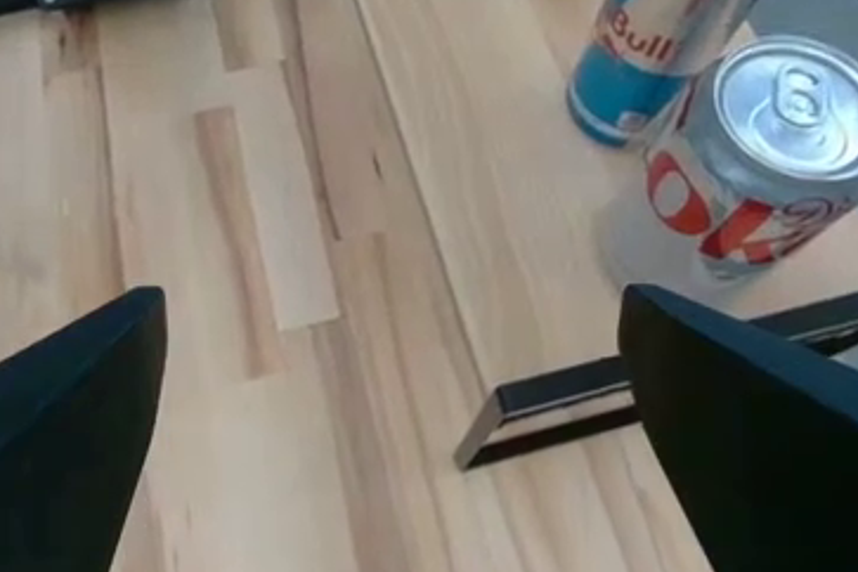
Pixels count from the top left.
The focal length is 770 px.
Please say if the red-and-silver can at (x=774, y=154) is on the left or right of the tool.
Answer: My answer: right.
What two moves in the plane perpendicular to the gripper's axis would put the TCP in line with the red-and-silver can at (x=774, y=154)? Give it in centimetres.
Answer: Move 12.9 centimetres right and 2.0 centimetres down.
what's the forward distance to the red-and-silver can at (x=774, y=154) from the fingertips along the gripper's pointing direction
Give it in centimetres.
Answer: Still 13.1 centimetres.
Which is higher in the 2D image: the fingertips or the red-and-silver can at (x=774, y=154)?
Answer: In the 2D image, the red-and-silver can at (x=774, y=154) appears higher than the fingertips.
